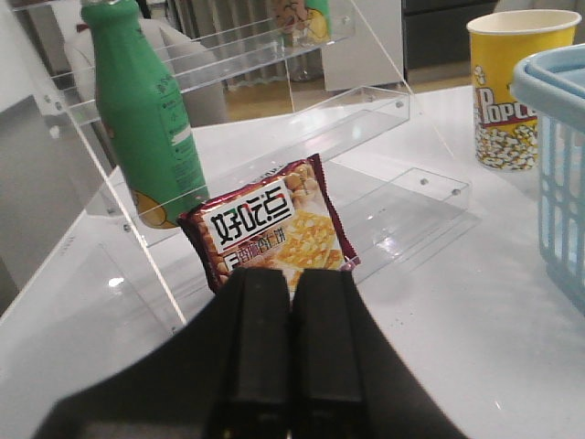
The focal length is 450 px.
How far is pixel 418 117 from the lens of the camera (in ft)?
2.627

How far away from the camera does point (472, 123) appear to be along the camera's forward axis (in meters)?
0.740

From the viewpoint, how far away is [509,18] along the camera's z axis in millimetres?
567

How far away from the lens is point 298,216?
1.309ft

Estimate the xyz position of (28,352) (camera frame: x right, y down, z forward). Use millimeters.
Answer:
(-252, 146, 431)

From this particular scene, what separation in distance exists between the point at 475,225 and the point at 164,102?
0.351m

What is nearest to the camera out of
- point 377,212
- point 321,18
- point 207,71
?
point 207,71

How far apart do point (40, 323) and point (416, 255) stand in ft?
1.294

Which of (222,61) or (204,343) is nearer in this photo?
(204,343)

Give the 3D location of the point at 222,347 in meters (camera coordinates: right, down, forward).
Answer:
(-0.013, 0.026, 0.080)

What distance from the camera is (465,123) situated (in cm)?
74.4

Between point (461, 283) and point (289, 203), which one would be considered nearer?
point (289, 203)

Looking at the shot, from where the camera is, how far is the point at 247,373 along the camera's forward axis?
0.077 metres

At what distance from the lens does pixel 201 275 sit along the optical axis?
495 mm

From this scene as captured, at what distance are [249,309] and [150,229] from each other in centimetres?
31.4

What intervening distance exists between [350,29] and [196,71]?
0.205m

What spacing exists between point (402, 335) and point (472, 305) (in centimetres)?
7.0

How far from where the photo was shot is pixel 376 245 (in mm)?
491

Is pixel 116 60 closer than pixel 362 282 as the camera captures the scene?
Yes

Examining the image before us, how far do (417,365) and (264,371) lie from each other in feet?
1.004

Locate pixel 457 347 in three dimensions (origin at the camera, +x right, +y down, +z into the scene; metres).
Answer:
(0.131, 0.117, 0.359)

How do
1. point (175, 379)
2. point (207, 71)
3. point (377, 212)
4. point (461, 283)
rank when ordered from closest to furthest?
point (175, 379) → point (461, 283) → point (207, 71) → point (377, 212)

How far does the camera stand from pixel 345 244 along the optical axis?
1.442 ft
